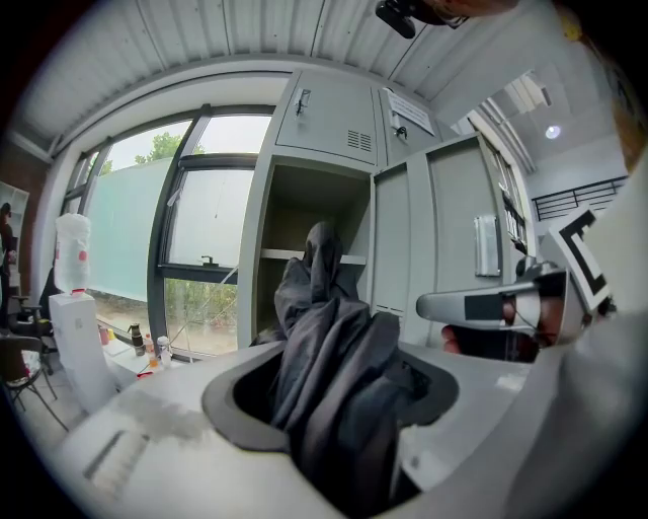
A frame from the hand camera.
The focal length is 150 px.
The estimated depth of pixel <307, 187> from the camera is forty-four centimetres.
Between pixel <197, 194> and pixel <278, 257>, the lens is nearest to pixel <278, 257>.
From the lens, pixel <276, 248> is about sixty-seven centimetres away.
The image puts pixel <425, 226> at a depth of twenty-three centimetres.
